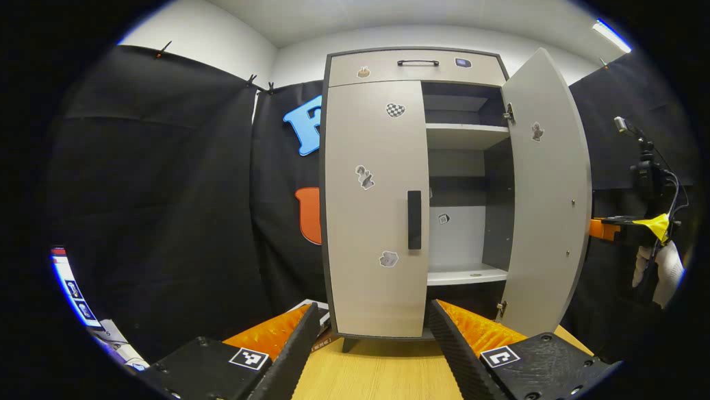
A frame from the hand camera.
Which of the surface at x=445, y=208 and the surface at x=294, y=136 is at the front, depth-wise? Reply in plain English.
It's the surface at x=445, y=208.
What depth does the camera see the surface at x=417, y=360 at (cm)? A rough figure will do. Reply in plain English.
51 cm.
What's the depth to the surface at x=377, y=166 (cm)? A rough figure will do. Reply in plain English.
Its depth is about 51 cm.
